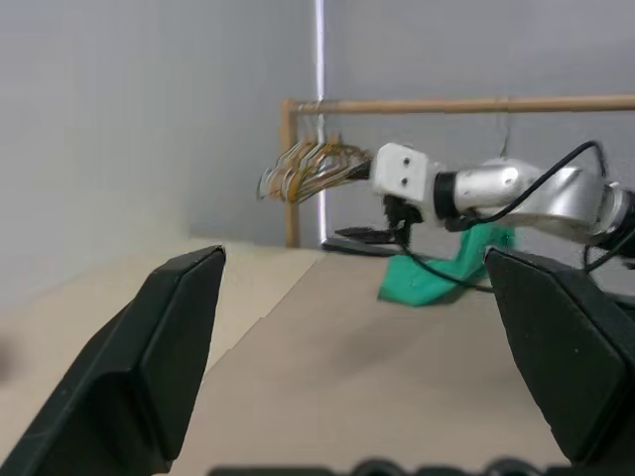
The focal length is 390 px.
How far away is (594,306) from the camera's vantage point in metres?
0.068

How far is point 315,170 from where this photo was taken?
0.784 meters

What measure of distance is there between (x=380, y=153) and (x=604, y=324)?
1.045 feet

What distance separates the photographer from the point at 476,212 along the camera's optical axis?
37.8 centimetres

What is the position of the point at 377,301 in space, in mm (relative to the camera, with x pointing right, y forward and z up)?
(95, 604, -95)

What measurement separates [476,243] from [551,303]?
1.917 feet

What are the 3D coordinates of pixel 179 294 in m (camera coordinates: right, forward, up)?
(-0.025, 0.073, -0.010)

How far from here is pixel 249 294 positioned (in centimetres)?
64.1

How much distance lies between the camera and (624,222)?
0.338 metres

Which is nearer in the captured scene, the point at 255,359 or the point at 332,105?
the point at 255,359

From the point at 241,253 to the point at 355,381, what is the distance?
1.509ft

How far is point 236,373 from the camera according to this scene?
44.8cm

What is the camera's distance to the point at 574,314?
6.9cm

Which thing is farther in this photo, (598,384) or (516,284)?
(516,284)

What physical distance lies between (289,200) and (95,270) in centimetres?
38.2

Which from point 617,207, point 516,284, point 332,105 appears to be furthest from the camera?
point 332,105

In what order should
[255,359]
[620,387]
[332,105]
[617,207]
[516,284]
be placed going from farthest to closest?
[332,105] > [255,359] > [617,207] > [516,284] > [620,387]

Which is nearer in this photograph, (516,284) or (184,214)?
(516,284)

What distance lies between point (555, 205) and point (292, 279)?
0.448 metres

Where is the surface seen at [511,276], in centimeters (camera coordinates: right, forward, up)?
(4.6, 9.2, -0.8)

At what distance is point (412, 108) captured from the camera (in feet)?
2.362

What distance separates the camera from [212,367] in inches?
18.11
